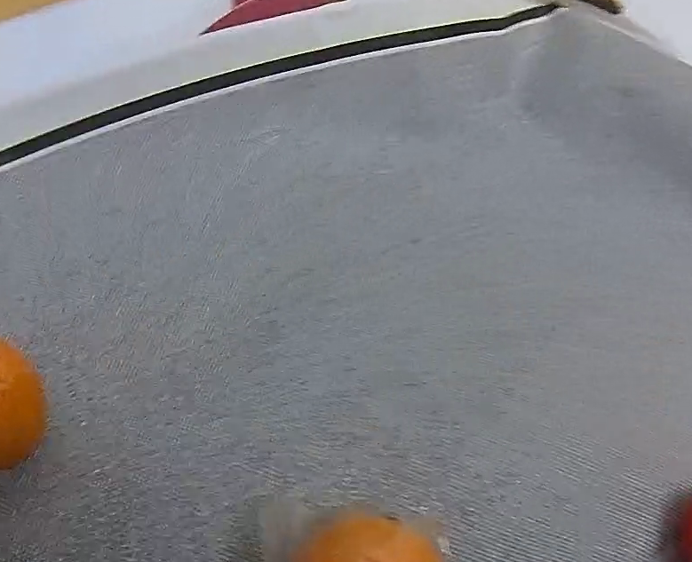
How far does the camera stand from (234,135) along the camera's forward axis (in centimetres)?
21.6

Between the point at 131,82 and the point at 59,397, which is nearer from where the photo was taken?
the point at 59,397

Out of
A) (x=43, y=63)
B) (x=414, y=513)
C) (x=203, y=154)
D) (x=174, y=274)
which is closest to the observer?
(x=414, y=513)

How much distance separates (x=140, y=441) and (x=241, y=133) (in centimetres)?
10.9

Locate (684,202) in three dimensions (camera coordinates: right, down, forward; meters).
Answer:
(0.132, -0.036, 0.235)

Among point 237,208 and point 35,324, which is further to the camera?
point 237,208

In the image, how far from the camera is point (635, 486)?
0.562ft

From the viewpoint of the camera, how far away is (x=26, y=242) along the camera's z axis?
0.613 ft

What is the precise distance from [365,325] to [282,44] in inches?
4.23

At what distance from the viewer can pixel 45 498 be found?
0.479ft

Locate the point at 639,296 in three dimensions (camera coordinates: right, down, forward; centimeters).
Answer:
(9.9, 0.2, 20.9)

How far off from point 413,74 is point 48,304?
0.493 feet

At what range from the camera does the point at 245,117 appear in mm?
220

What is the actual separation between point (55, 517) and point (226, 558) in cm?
4.4

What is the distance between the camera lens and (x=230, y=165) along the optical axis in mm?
210

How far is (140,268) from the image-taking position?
18.7cm

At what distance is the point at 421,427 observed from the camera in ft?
0.564

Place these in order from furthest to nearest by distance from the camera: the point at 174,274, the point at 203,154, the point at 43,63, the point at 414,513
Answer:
1. the point at 43,63
2. the point at 203,154
3. the point at 174,274
4. the point at 414,513

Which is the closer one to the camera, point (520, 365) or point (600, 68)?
point (520, 365)

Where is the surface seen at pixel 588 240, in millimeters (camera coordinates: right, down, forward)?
(83, -17, 218)

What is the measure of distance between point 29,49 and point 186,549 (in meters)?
0.211

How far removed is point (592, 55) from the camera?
24.8 cm

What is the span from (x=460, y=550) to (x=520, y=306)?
0.078 metres
